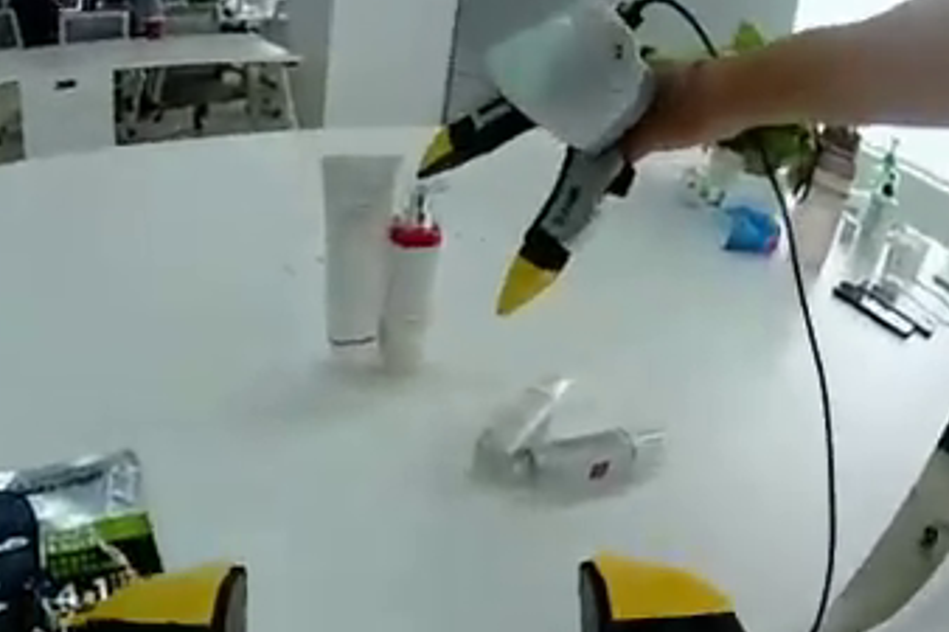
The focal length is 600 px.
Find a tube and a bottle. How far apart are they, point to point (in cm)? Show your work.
Tube: at (355, 181), depth ≈ 43.8 cm
Bottle: at (416, 237), depth ≈ 46.1 cm
Offset across the image ≈ 6.2 cm
Depth offset = 46.1 − 43.8 = 2.3 cm
Distance = √(offset across the image² + depth offset²) = √(6.2² + 2.3²) = 6.6 cm
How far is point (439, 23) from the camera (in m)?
2.828
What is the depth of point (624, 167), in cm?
35.2
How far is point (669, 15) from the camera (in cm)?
243.1
